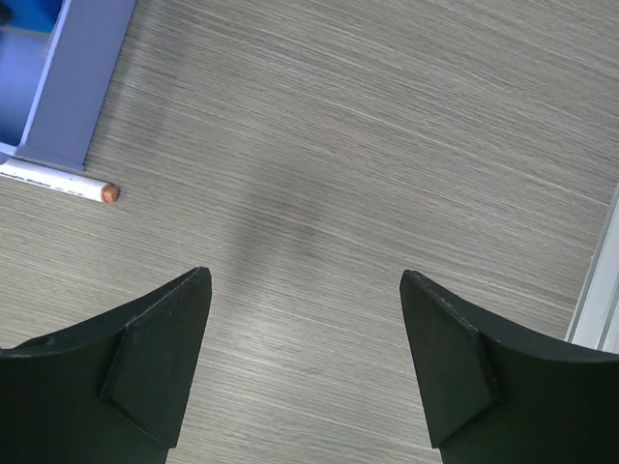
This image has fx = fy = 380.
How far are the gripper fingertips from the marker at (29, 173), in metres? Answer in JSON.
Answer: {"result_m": 0.212}
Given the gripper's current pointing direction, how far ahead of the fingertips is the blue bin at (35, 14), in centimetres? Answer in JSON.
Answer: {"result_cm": 16.6}
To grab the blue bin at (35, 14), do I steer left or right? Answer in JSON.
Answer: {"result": "left"}
